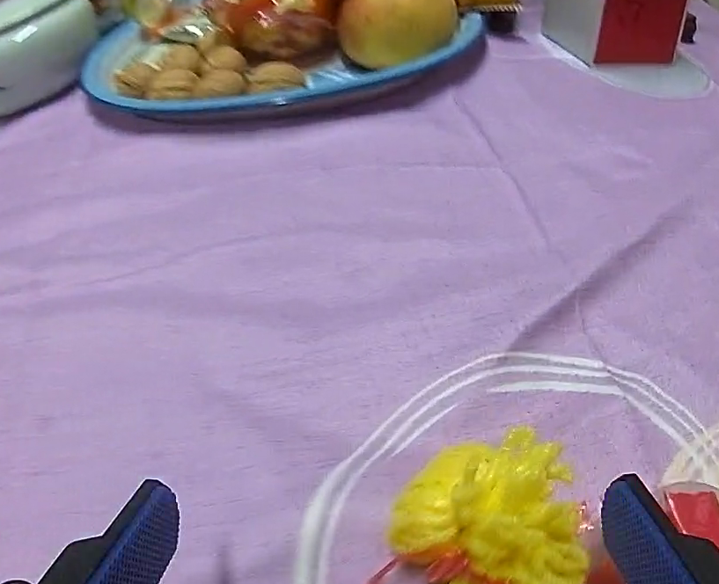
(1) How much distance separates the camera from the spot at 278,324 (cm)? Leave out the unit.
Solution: 20.6
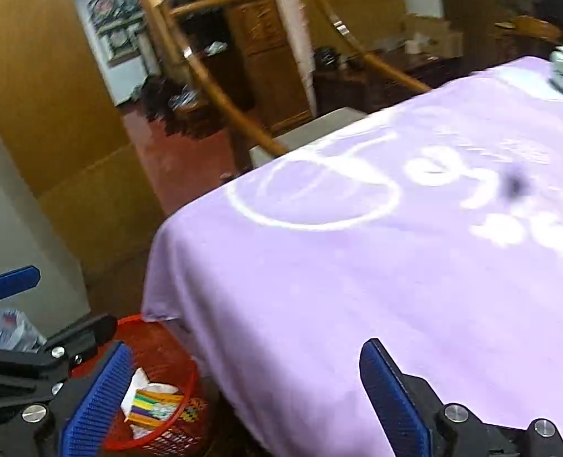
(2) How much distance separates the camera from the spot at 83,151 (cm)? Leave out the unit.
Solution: 132.0
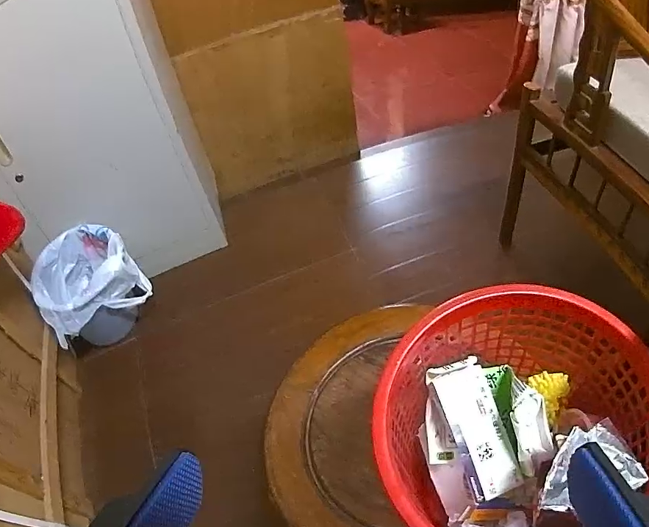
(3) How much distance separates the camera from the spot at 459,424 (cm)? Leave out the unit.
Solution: 30.3
